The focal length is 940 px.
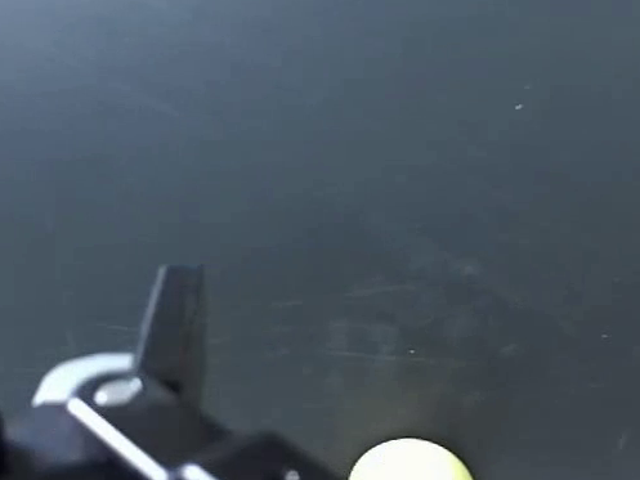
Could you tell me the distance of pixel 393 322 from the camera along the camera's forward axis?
61.4cm

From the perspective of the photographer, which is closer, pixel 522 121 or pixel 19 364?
pixel 522 121

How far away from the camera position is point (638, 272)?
58.4 cm

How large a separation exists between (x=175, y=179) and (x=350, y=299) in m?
0.14

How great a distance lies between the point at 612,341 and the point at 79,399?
53.4 centimetres

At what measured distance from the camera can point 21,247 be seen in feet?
2.05

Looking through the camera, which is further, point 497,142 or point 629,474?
point 629,474

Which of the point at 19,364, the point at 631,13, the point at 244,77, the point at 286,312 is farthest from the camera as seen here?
the point at 19,364

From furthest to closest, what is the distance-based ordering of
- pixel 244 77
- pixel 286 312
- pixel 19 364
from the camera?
pixel 19 364
pixel 286 312
pixel 244 77

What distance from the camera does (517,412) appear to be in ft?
2.06

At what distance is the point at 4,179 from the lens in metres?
0.61

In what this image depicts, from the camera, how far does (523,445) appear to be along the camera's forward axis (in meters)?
0.64

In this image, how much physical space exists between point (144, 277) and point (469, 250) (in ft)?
0.69

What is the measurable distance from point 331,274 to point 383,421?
0.11 metres

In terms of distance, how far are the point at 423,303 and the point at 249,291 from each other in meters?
0.11

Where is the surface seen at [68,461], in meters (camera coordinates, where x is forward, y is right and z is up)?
(0.111, -0.030, -0.026)

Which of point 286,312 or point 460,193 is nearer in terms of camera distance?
point 460,193

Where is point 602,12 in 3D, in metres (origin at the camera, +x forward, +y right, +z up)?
(0.531, 0.158, 0.128)

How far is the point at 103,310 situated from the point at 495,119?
28.6 centimetres

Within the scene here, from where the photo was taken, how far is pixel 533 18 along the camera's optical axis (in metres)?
0.54

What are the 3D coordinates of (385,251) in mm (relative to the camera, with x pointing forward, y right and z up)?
(596, 41, -7)

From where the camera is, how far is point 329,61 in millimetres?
556

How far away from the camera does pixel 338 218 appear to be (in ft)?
1.94
